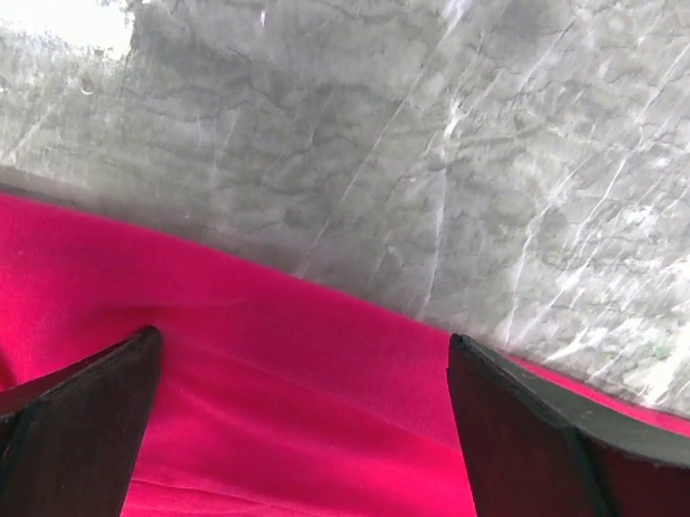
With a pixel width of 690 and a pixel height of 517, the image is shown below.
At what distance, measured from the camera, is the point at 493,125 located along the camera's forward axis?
0.155m

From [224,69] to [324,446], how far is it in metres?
0.123

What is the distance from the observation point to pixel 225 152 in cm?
13.7

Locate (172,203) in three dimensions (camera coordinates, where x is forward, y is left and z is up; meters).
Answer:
(0.137, 0.047, 0.015)

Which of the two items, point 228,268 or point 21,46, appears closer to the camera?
point 21,46

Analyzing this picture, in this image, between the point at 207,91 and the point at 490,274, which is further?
the point at 490,274

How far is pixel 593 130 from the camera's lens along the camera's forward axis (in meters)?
0.165

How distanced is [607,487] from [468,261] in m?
0.108

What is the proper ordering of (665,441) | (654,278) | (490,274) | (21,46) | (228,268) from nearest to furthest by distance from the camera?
(665,441)
(21,46)
(228,268)
(490,274)
(654,278)

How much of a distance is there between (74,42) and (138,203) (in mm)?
41

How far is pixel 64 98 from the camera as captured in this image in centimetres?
12.2

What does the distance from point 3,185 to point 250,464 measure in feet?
0.368

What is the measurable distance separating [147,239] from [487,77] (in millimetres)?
106

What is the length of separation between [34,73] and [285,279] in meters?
0.083

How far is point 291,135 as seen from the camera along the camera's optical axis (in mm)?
140

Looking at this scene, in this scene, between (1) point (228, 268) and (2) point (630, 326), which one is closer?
(1) point (228, 268)

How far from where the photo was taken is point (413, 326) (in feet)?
0.560

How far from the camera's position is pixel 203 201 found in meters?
0.140

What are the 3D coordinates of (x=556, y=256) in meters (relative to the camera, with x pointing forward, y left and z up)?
(0.178, -0.073, 0.001)

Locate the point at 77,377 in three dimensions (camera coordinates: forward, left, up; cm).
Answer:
(10.0, 5.5, -2.4)

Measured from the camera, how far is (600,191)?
0.570 feet

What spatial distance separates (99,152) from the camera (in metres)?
0.128

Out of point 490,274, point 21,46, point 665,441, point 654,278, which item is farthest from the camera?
point 654,278
